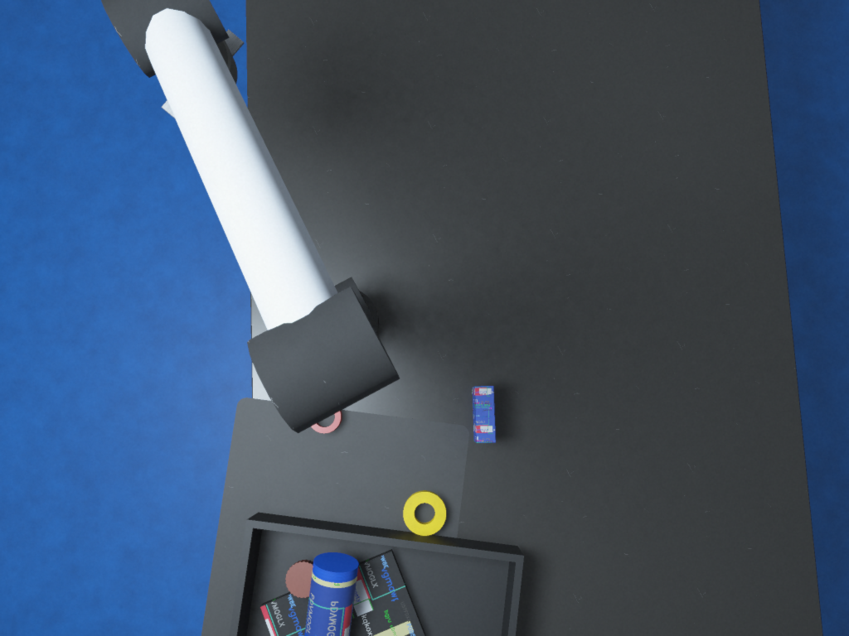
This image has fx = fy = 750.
Operator: Work out how far the box located at (483, 414) is from the camera's viewpoint.
Robot: That's 1097 mm.
Operator: Distance of the box located at (483, 414) relative to pixel (481, 542)?
Robot: Approximately 202 mm.
Operator: Find the depth of pixel (473, 60).
Robot: That's 1234 mm.
Operator: So how far is pixel (657, 2) from the cap located at (299, 578)?
Robot: About 1079 mm apart.
Operator: Estimate the distance from the camera to pixel (390, 581).
Robot: The depth is 1116 mm.
Operator: I'm wondering how far pixel (390, 581) is from pixel (600, 426).
Robot: I'd say 398 mm.
Operator: Depth of the cap located at (299, 578) from the viewer?
Robot: Close to 1100 mm.
